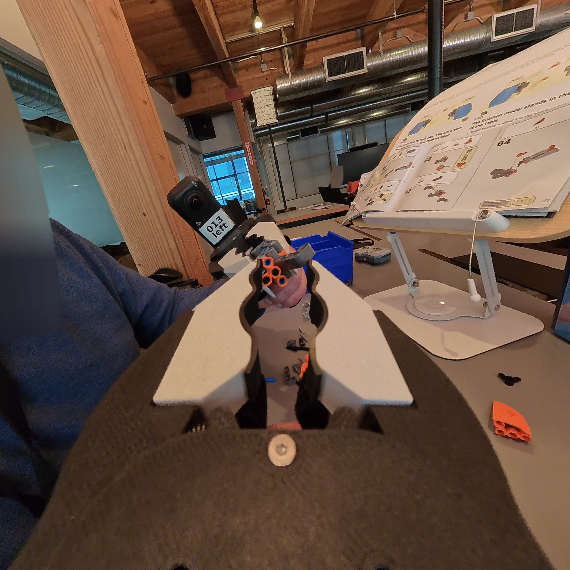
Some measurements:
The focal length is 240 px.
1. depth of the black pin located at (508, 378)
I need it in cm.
26.1 cm
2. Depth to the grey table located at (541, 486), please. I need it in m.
0.180 m
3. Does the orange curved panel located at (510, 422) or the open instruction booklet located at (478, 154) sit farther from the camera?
the open instruction booklet
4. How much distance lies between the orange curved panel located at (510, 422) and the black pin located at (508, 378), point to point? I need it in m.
0.071 m
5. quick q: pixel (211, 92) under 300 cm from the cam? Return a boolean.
false
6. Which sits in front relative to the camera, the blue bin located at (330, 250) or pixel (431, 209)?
pixel (431, 209)
